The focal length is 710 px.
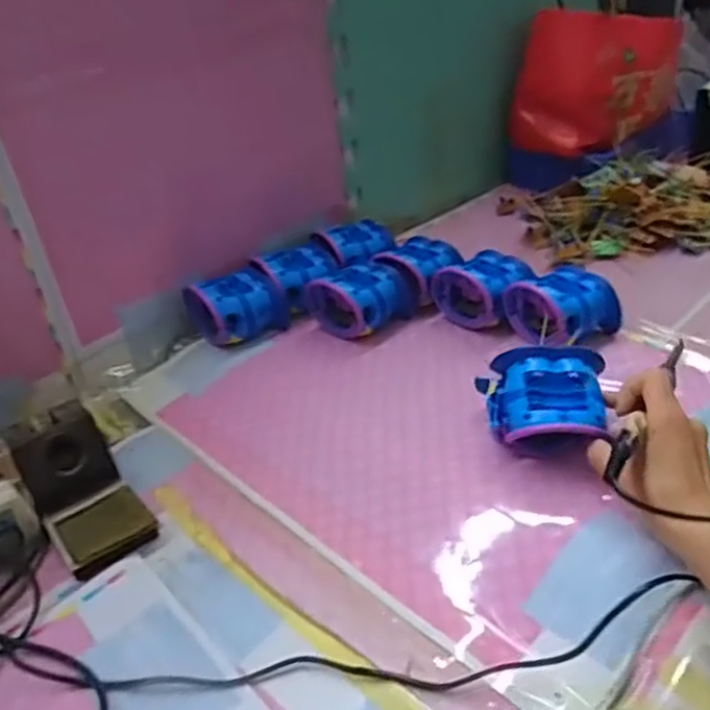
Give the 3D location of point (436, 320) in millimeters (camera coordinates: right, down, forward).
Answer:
(91, -39, 795)

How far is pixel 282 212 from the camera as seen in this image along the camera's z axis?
88.8 cm

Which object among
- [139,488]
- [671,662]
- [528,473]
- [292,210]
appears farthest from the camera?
[292,210]

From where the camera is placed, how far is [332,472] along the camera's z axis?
2.001 ft

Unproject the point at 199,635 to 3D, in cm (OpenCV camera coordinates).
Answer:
(-10.7, 19.2, 48.8)

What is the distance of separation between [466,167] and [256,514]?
27.10 inches

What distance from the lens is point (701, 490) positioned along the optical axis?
46.9 centimetres

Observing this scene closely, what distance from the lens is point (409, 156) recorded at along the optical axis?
980mm

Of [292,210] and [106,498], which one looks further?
[292,210]

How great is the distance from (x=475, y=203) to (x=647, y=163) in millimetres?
243

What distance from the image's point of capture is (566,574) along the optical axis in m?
0.491

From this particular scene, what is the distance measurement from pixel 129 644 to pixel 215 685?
7.2cm

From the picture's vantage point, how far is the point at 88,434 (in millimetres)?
602

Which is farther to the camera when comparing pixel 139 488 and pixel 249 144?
pixel 249 144

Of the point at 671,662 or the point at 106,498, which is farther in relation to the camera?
the point at 106,498

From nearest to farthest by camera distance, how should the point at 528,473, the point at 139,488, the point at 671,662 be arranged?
the point at 671,662, the point at 528,473, the point at 139,488

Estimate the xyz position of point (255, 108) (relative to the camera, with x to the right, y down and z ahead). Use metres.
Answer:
(-0.117, -0.291, 0.840)

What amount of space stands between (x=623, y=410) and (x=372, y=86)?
55.7cm

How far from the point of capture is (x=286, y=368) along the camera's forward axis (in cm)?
75.1

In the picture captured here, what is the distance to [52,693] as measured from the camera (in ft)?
1.531

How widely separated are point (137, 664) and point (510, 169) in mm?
889

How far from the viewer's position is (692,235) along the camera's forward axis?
2.895 feet

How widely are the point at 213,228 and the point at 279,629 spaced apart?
0.528 m
